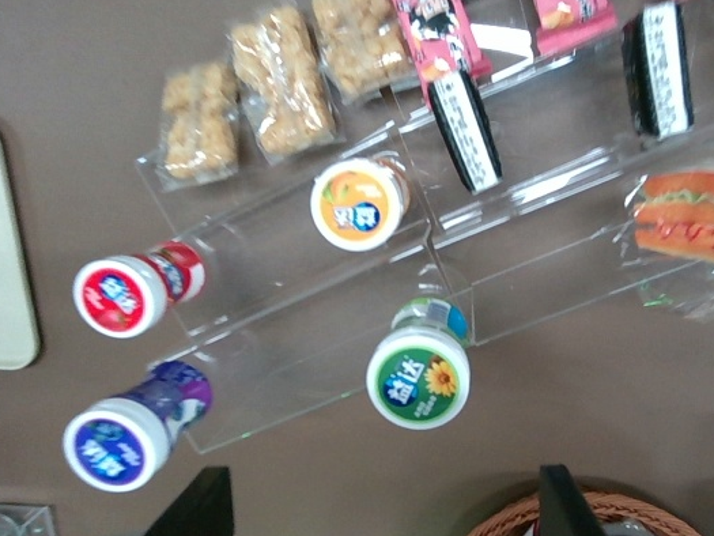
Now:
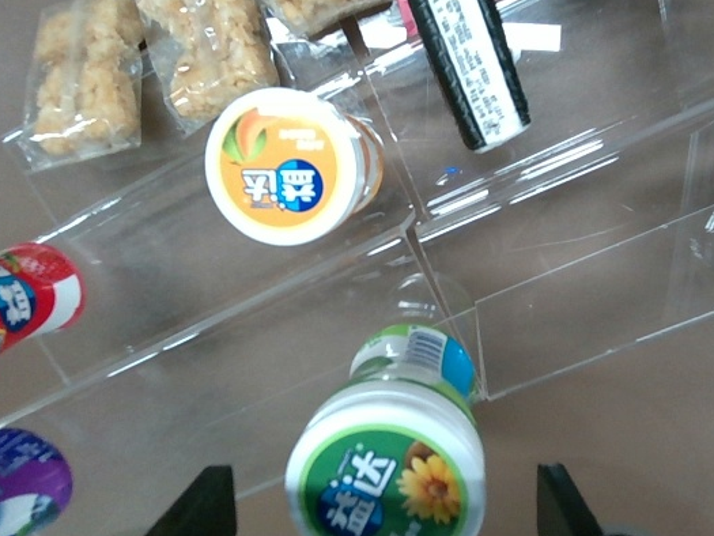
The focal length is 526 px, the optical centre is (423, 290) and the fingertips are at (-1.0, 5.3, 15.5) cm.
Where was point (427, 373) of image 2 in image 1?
[439, 323]
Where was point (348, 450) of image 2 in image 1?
[400, 359]
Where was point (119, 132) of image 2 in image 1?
[226, 164]
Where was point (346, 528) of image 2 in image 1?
[398, 399]
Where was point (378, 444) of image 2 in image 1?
[415, 355]
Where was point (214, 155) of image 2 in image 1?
[317, 198]
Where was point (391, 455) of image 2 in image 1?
[422, 361]
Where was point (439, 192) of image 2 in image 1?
[446, 209]
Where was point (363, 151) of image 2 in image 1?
[401, 190]
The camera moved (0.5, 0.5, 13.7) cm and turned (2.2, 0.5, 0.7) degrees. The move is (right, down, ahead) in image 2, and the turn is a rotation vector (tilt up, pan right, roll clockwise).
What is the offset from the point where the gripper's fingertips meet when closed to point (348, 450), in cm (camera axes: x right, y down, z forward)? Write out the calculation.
Same point in image 1: (400, 359)
Lens distortion: small
Without the rotation = (400, 359) rotated by (-2.2, -0.5, -0.7) degrees = (396, 380)
Disparity in y = 380 - 450 = -70 px
Pixels from centre = 380 - 290 = 90 px
Depth = (focal length × move down - pixels from centre × move ahead) / disparity = (526 × 0.5 - 90 × 13.7) / (-70) = (263 - 1233) / (-70) = -970 / (-70) = 13.9 cm
Right of the camera = (x - centre x) × depth / focal length = (348 - 423) × 13.9 / 526 = -2.0 cm
Down from the camera = (y - centre y) × depth / focal length = (450 - 290) × 13.9 / 526 = 4.2 cm
Offset = (right, down, depth) - fingertips = (-2.0, 4.2, 13.9) - (-1.0, 5.3, 15.5) = (-1.0, -1.1, -1.6) cm
Between the fingers? maybe
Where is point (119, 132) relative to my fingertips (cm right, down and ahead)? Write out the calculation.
Same point in image 1: (226, 164)
Lens distortion: small
Without the rotation = (226, 164) rotated by (-2.2, -0.5, -0.7) degrees = (221, 187)
Disparity in x = 221 - 119 = 102 px
Pixels from centre = 221 - 423 = -202 px
Depth = (focal length × move right - pixels from centre × move ahead) / disparity = (526 × 0.5 - (-202) × 13.7) / 102 = (263 - (-2767.4)) / 102 = 3030.4 / 102 = 29.7 cm
Right of the camera ≈ -17.4 cm
Down from the camera ≈ -9.0 cm
Offset = (right, down, depth) - fingertips = (-17.4, -9.0, 29.7) - (-1.0, 5.3, 15.5) = (-16.4, -14.3, 14.2) cm
Between the fingers? no
